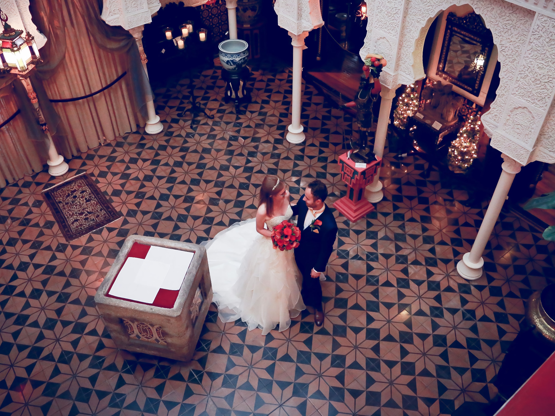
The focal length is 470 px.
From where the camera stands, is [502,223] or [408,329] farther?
[502,223]

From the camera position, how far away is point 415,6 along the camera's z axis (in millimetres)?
4313

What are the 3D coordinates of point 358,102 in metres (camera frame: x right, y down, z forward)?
(0.90, -1.18, 5.23)

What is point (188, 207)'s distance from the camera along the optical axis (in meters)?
6.14

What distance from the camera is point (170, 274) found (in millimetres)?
4344

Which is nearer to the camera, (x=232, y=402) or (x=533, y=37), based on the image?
(x=533, y=37)

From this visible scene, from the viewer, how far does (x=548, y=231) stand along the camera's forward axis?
3.63 m

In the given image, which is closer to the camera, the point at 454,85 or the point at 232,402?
the point at 232,402

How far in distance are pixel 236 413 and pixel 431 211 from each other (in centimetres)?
349

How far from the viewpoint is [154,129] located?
23.8 ft

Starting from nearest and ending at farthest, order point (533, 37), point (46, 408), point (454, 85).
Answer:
point (533, 37), point (46, 408), point (454, 85)

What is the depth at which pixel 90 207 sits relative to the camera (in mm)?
6135

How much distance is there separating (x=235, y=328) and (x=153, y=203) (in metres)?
2.23

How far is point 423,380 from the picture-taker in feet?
14.7

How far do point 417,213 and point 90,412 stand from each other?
14.2 feet

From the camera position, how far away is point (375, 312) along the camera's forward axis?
16.5 ft

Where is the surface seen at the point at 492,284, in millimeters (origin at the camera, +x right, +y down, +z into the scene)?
(2381, 843, 5271)

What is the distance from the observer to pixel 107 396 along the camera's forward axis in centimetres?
432

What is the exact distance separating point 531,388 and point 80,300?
4.99 meters

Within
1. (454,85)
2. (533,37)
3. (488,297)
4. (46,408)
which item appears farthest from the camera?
(454,85)

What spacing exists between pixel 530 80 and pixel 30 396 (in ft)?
16.7

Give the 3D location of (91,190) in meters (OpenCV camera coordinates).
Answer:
(-2.57, -0.24, 6.37)

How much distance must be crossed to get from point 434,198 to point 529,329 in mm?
2632
